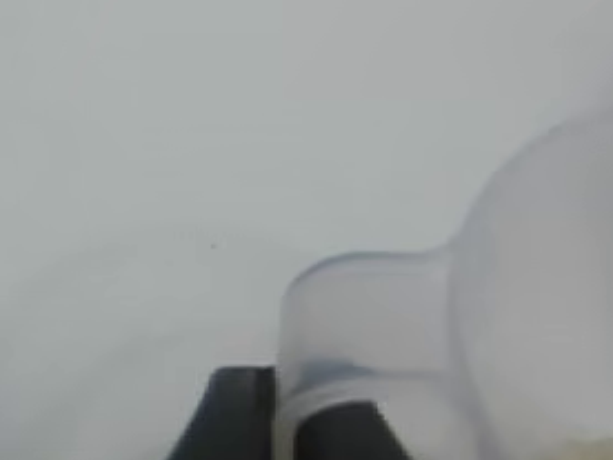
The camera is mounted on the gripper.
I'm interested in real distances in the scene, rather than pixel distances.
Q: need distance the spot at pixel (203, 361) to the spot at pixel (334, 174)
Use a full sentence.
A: From the spot at pixel (203, 361) to the spot at pixel (334, 174) it is 5.6 cm.
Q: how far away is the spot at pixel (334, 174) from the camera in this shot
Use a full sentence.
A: The spot at pixel (334, 174) is at a depth of 25.1 cm.
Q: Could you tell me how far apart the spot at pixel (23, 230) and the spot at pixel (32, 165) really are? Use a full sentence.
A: The segment joining the spot at pixel (23, 230) and the spot at pixel (32, 165) has a length of 1.9 cm.
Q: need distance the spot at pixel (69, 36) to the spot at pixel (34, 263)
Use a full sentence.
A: The distance from the spot at pixel (69, 36) to the spot at pixel (34, 263) is 7.4 cm.
